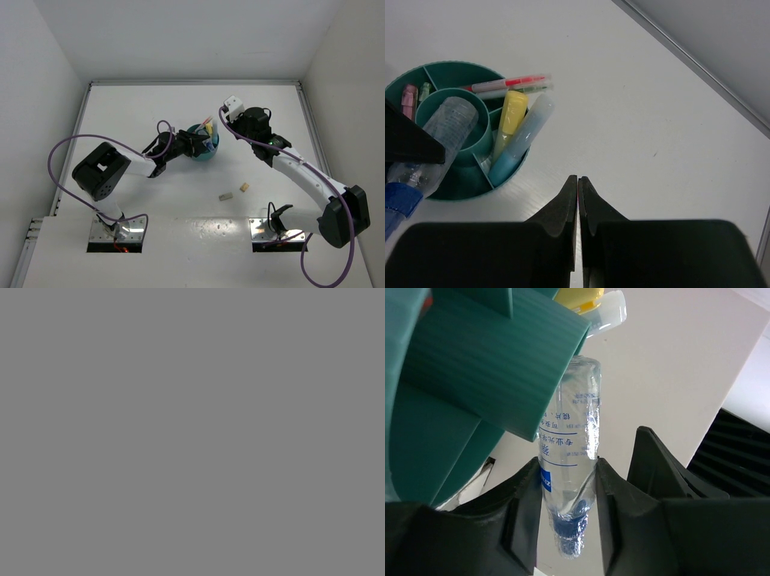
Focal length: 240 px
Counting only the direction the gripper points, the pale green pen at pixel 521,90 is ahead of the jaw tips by 0.13m.
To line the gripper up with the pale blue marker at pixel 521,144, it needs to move 0.06m left.
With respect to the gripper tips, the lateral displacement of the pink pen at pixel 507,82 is 0.08m left.
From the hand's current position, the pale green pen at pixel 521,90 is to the left.
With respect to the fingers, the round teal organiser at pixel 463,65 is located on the left.
